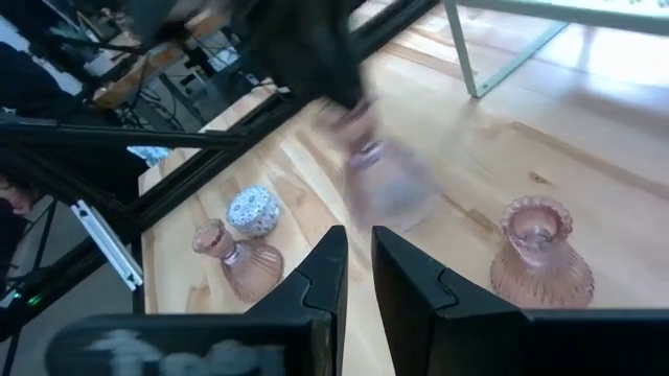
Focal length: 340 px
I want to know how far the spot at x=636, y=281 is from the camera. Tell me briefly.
It's roughly 9.4in from the lens.
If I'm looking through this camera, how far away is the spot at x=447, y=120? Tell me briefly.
Approximately 16.4in.
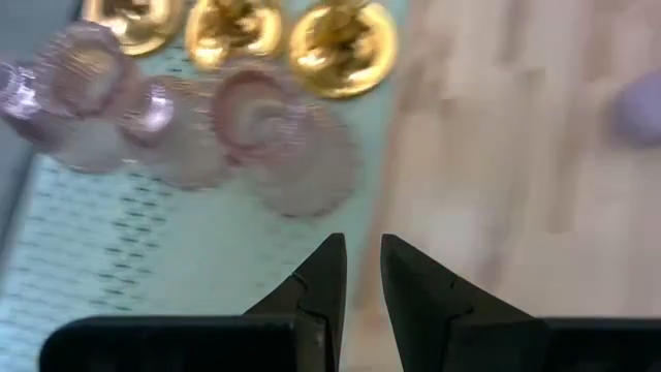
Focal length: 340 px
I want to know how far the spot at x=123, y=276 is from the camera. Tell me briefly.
It's roughly 8.6in from the lens.
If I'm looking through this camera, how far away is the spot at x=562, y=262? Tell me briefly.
Approximately 12.2in.
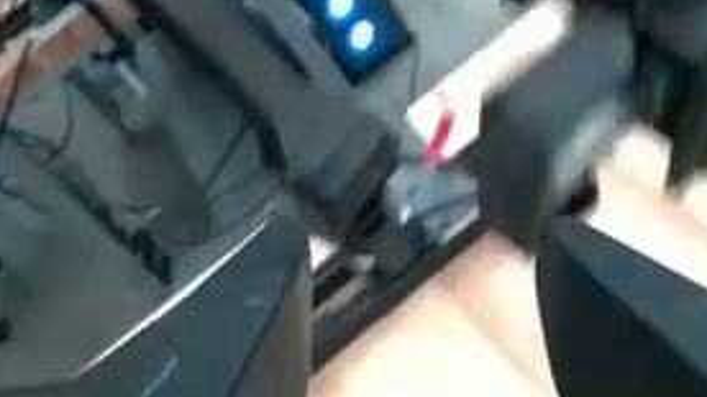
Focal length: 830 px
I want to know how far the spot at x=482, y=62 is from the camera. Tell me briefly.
It's roughly 31.0in from the lens.
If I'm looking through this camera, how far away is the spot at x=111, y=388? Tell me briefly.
Approximately 2.6in.
